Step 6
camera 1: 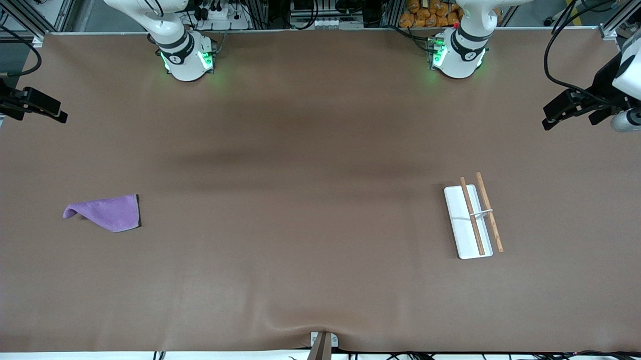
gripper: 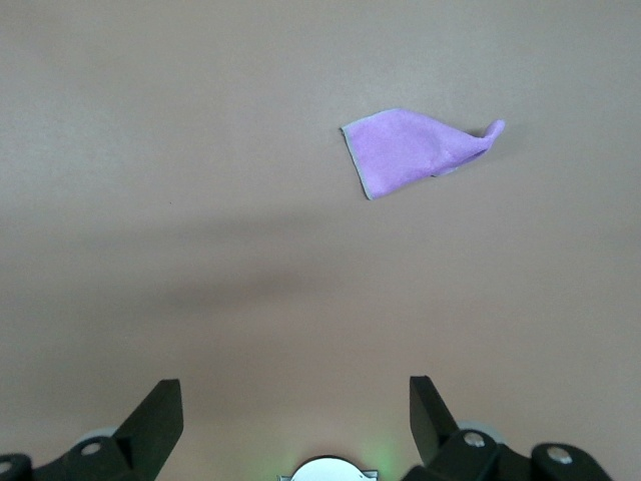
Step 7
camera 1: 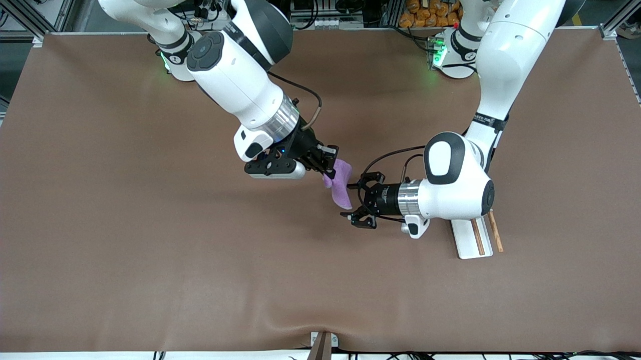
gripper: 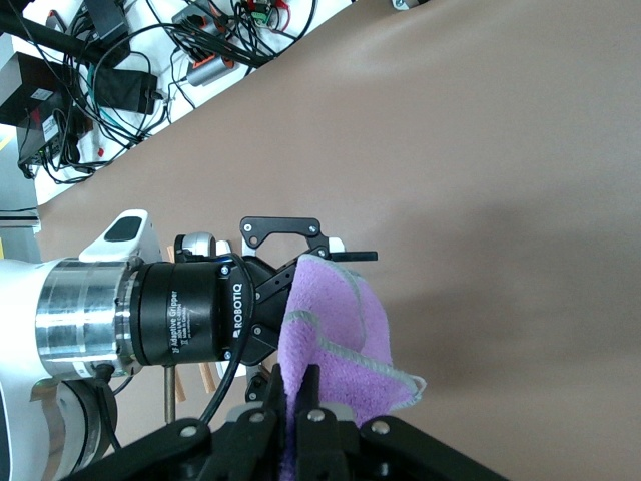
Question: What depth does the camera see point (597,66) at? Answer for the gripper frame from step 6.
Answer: 0.562 metres

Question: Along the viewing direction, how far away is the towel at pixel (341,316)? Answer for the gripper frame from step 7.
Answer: 0.186 metres

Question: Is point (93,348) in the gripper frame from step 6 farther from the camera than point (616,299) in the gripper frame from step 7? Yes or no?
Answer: Yes

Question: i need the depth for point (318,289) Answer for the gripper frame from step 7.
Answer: 0.186 metres

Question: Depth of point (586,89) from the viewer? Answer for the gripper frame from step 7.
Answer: 0.409 metres

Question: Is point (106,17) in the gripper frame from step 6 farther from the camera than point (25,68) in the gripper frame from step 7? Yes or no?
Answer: No

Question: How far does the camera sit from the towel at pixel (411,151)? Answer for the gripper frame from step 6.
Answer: 0.583 metres

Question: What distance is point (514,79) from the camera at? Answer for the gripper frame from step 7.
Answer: 0.444 metres

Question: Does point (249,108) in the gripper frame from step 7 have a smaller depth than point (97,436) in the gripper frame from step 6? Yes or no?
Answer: No

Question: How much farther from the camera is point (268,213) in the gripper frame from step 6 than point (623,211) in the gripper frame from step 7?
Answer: 0.219 metres

